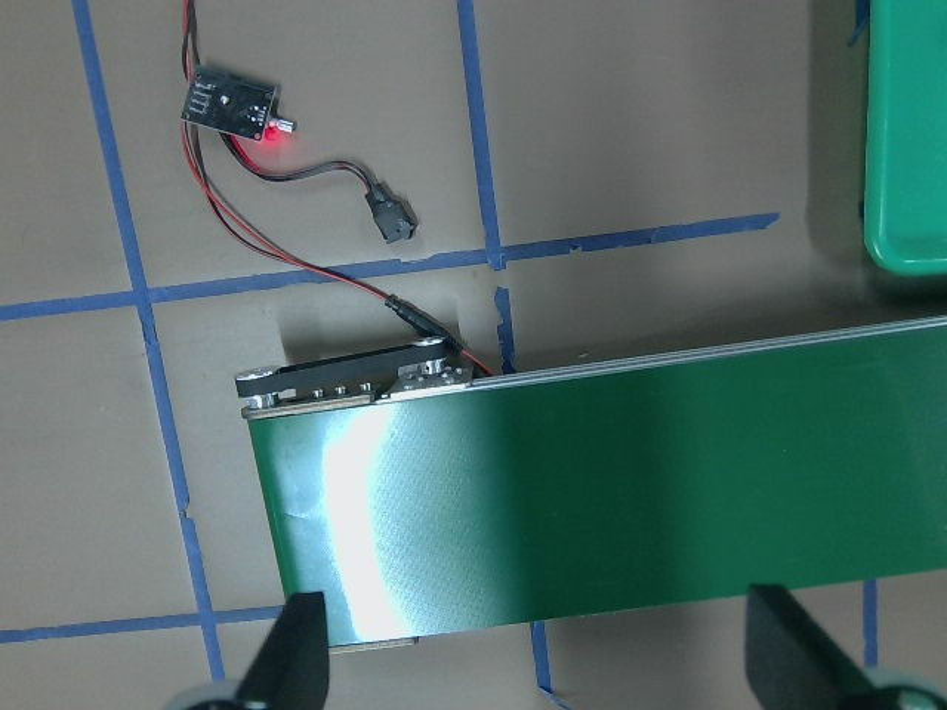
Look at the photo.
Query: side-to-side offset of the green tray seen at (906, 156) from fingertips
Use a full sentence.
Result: The left/right gap between the gripper fingers and the green tray seen at (906, 156) measures 258 millimetres right.
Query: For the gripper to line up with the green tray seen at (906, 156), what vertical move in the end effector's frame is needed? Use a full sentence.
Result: Relative to where the jaws point in the wrist view, the green tray seen at (906, 156) is 154 millimetres up.
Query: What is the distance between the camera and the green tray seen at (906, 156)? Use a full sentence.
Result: The green tray seen at (906, 156) sits 436 millimetres from the camera.
